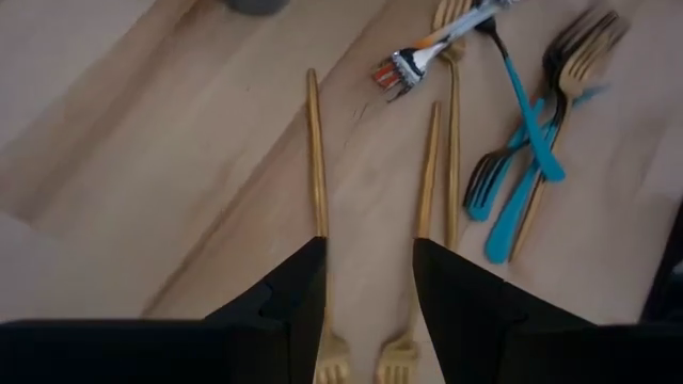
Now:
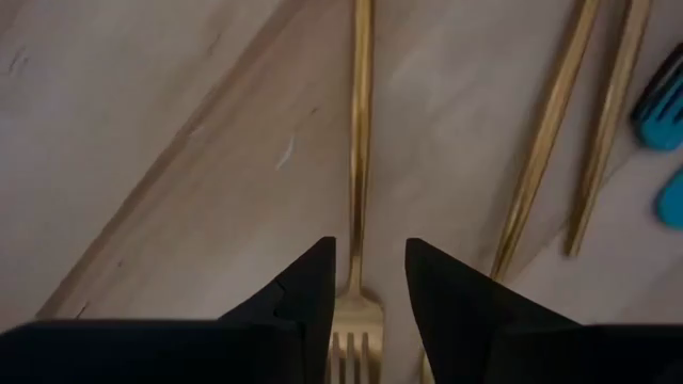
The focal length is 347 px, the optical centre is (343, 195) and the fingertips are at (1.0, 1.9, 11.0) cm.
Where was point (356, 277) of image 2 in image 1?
[329, 326]
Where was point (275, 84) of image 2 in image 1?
[264, 203]
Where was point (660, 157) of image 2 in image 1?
[481, 225]
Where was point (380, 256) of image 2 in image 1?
[342, 310]
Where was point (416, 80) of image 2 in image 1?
[349, 195]
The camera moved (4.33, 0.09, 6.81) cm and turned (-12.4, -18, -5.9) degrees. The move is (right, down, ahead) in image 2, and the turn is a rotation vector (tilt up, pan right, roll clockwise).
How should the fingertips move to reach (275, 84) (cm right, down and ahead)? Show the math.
Match in image 1: (264, 203)
Lens distortion: small
With the camera's turn undone = (264, 203) rotated by (12.4, 18, 5.9) degrees = (378, 125)
Disparity in x = 378 − 275 = 103 px
Pixels from centre = 378 − 343 = 35 px
Depth = (focal length × move right − pixels from centre × move ahead) ÷ disparity = (347 × 4.33 − 35 × 6.81) ÷ 103 = (1502.51 − 238.35) ÷ 103 = 1264.16 ÷ 103 = 12.3 cm
Right of the camera = (x − centre x) × depth ÷ focal length = (275 − 343) × 12.3 ÷ 347 = -2.4 cm
Down from the camera = (y − centre y) × depth ÷ focal length = (84 − 195) × 12.3 ÷ 347 = -3.9 cm
From the fingertips = (right, down, depth) − fingertips = (-2.4, -3.9, 12.3) − (1.0, 1.9, 11.0) = (-3.4, -5.8, 1.3) cm
Would the fingertips close on that exact spot? no
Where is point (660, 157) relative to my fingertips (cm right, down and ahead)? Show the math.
Match in image 1: (481, 225)
Lens distortion: small, but there's too little parallax to triangulate reliably
Depth by eye ≈ 13.5 cm
Right of the camera ≈ 12.5 cm
Down from the camera ≈ -1.5 cm
From the fingertips = (right, down, depth) − fingertips = (12.5, -1.5, 13.5) − (1.0, 1.9, 11.0) = (11.5, -3.4, 2.5) cm
Would the fingertips close on that exact spot? no
